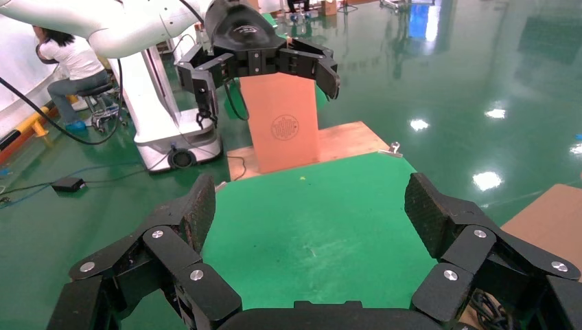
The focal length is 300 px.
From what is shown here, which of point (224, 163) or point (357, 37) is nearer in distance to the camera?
point (224, 163)

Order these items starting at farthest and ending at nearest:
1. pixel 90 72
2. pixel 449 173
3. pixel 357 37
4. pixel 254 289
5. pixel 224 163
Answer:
pixel 357 37
pixel 90 72
pixel 224 163
pixel 449 173
pixel 254 289

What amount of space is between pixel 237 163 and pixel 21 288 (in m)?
1.08

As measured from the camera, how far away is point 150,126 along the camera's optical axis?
1.69 metres

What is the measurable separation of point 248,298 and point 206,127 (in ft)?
4.29

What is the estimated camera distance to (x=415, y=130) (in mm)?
1692

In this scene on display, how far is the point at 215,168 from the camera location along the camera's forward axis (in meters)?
1.75

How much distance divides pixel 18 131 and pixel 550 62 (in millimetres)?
4186

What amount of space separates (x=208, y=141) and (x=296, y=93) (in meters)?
0.67

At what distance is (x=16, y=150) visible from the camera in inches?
87.77

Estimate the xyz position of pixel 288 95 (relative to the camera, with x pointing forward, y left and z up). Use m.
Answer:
(1.321, 0.019, 0.321)

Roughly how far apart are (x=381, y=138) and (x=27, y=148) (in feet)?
8.21

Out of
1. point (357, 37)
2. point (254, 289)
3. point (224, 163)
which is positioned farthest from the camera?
point (357, 37)

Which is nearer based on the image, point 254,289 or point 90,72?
point 254,289

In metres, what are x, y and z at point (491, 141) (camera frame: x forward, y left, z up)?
(1.543, -1.033, 0.140)

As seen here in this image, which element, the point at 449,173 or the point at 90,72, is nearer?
the point at 449,173

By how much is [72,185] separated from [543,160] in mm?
2489

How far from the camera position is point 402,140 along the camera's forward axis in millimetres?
1626

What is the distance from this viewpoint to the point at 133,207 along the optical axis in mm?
1592

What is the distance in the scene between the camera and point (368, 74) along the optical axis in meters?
2.33

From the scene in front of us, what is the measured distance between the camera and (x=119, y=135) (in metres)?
2.24

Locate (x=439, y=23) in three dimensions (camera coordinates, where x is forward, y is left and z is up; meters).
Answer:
(3.236, -1.598, 1.573)

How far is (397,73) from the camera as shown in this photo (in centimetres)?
231.2
